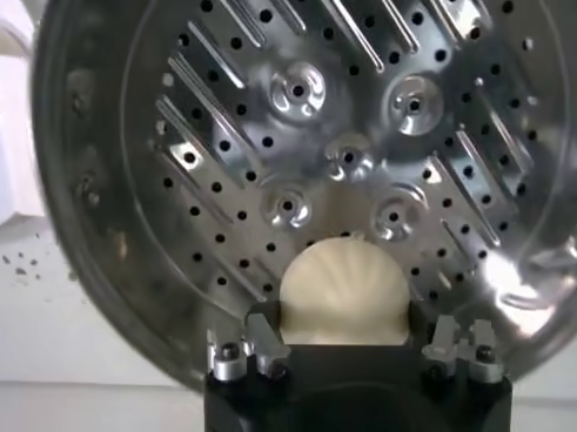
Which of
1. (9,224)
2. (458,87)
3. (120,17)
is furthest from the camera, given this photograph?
(9,224)

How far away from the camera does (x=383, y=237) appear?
0.262 m

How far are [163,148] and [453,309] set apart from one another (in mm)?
232

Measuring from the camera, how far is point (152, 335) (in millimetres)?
219

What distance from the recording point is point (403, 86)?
230 mm

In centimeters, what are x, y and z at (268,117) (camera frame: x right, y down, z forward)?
(-1.2, -6.1, 24.2)

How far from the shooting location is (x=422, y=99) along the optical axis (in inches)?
9.10

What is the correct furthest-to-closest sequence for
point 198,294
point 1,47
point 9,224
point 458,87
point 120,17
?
point 9,224 > point 1,47 > point 198,294 > point 458,87 > point 120,17

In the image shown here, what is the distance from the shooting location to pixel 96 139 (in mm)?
226

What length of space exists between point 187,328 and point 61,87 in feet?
0.499

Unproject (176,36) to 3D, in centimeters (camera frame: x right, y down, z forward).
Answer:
(-6.4, -10.4, 23.0)

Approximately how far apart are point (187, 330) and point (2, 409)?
0.373m

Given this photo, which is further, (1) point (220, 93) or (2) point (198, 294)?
(2) point (198, 294)

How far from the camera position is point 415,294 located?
0.904 feet

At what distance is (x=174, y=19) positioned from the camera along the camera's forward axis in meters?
0.226

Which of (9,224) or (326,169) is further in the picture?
(9,224)

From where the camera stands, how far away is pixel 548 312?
21.0cm

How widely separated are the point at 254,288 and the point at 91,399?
34.0 cm

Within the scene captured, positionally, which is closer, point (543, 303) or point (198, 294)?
point (543, 303)

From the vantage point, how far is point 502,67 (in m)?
0.223

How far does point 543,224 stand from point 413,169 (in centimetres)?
9.8

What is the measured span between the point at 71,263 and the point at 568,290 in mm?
267

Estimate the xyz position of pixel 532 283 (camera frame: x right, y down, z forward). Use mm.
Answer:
(157, 43, 232)
